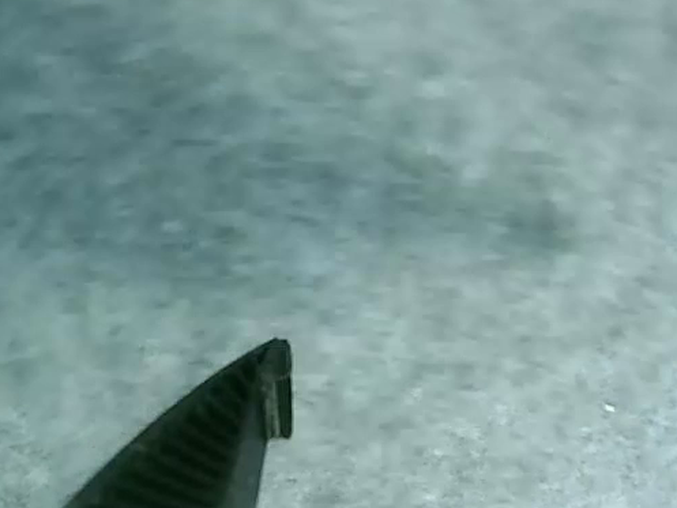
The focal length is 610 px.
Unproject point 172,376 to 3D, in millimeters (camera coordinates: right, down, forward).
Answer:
(-39, 29, 146)

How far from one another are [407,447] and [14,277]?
10.0cm

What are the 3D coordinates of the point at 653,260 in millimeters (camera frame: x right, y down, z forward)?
(73, 2, 143)

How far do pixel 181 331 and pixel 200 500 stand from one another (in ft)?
0.199

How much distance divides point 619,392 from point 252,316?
0.091 meters

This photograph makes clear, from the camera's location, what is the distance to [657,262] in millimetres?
143

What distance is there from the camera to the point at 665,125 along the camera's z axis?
0.134m

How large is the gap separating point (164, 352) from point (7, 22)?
0.077 metres

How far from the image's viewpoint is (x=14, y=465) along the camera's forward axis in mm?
152

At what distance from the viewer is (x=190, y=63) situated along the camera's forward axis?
12.8cm

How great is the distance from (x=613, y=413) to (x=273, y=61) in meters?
0.117

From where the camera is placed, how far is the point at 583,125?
134mm

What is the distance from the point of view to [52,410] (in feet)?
0.487

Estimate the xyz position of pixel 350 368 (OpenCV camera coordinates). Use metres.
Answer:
(0.003, 0.027, 0.147)

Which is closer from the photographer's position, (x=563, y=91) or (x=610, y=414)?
(x=563, y=91)

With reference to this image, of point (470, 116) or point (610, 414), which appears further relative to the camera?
point (610, 414)

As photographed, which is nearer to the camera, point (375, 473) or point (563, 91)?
point (563, 91)

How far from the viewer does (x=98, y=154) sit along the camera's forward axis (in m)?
0.132

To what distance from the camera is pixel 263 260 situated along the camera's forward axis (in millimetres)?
139

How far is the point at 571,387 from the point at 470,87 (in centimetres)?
7.7

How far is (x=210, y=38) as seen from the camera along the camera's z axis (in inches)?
4.98
